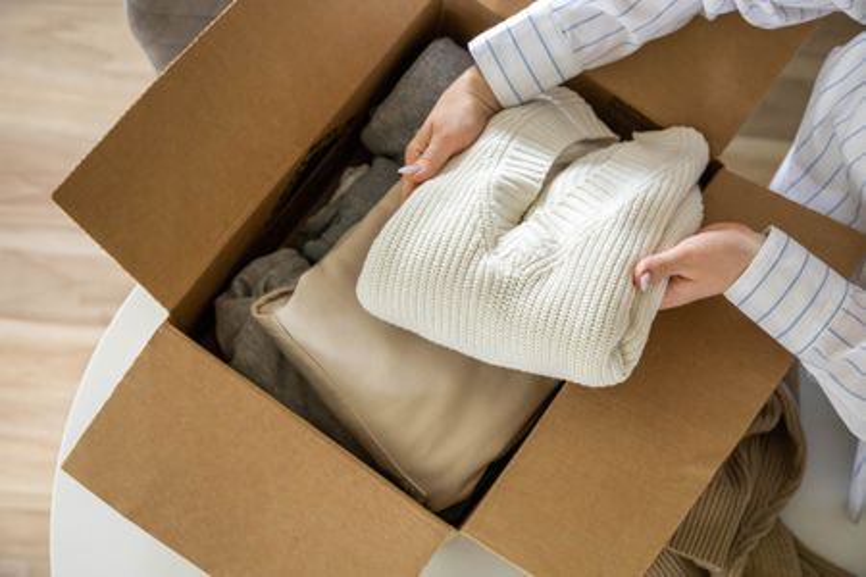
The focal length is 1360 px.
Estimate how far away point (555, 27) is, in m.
1.229
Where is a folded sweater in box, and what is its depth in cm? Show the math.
Position in the image: (539, 243)
Edges: (378, 316), (705, 162)
Size in pixels = sqrt((705 - 378)^2 + (316 - 162)^2) = 361 px
Physical size ≈ 30.6 cm
Distance from the camera = focal length * physical size / size in pixels = 1360 * 30.6 / 361 = 115.3 cm
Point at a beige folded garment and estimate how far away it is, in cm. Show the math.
Position in the image: (399, 376)
Edges: (299, 283), (487, 464)
Size in pixels = sqrt((487 - 299)^2 + (464 - 283)^2) = 261 px
Physical size ≈ 23.3 cm
Distance from the camera = focal length * physical size / size in pixels = 1360 * 23.3 / 261 = 121.4 cm
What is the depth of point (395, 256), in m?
1.152
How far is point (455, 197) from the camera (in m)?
1.173
